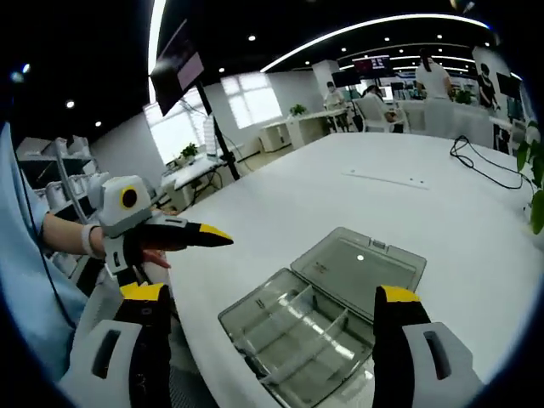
Which is the far one, point (192, 110) or point (359, 312)? -> Point (192, 110).
I need to know which of point (223, 94) and point (246, 291) is farther from the camera. -> Point (223, 94).
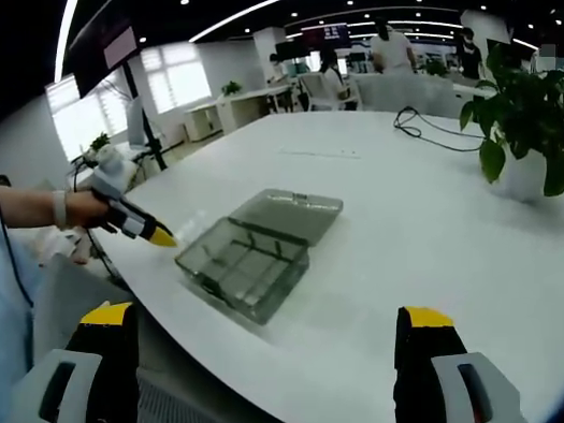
Which is the far one, point (378, 163) or point (357, 294)? -> Point (378, 163).
I need to know which of point (343, 159) and point (301, 261) is farther from the camera. -> Point (343, 159).
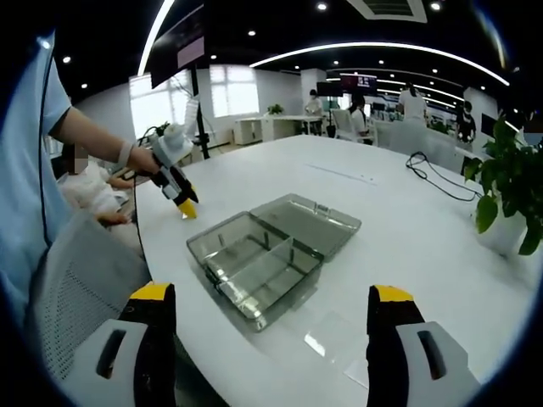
Which is the far one, point (394, 141) or point (248, 75)? -> Point (248, 75).
I need to know which of point (224, 118) and point (277, 322) is farther from the camera. -> Point (224, 118).
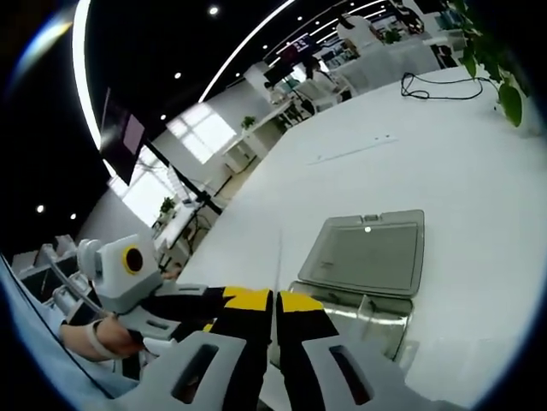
Which is the far one, point (353, 308) or point (280, 75)? -> Point (280, 75).
I need to know which of point (399, 324) and point (120, 172) is farther from the camera. -> Point (120, 172).
